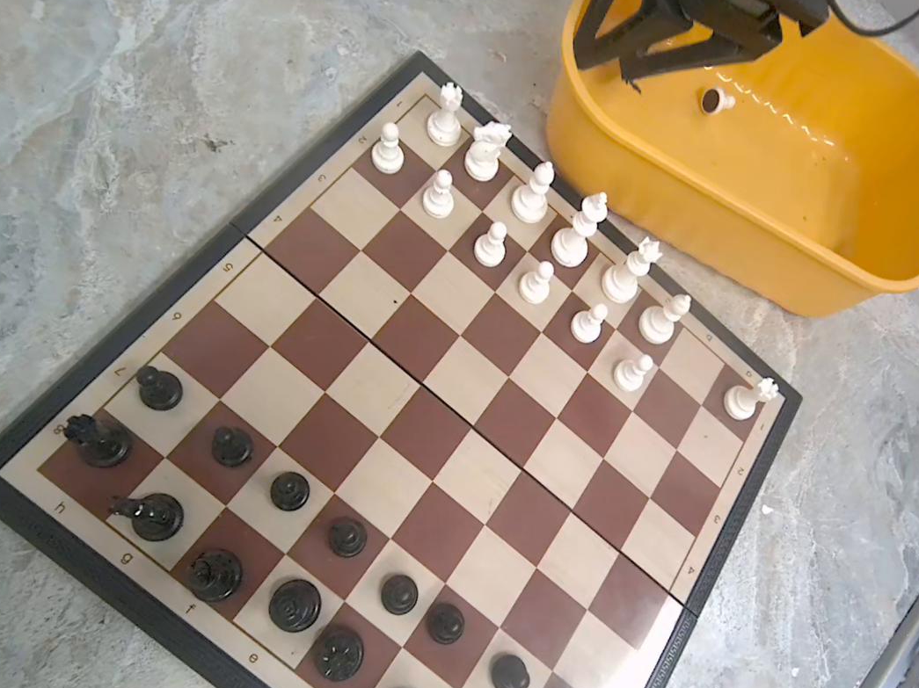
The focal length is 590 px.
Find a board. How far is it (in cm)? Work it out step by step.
Pixel: (552, 495)
Edges: (184, 264), (677, 656)
Apparent size = √((677 − 184)² + (656 − 264)²) = 630 px
Real size ≈ 29.0 cm
Depth = focal length × real size / apparent size = 590 × 29.0 / 630 = 27.2 cm
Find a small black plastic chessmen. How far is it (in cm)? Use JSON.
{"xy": [101, 440], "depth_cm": 22.9}
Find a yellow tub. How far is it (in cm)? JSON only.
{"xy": [798, 187], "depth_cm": 41.0}
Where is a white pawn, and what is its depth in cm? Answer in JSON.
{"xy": [746, 396], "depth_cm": 33.0}
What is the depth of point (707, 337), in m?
0.343
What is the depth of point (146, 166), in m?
0.291
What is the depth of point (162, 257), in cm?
28.3
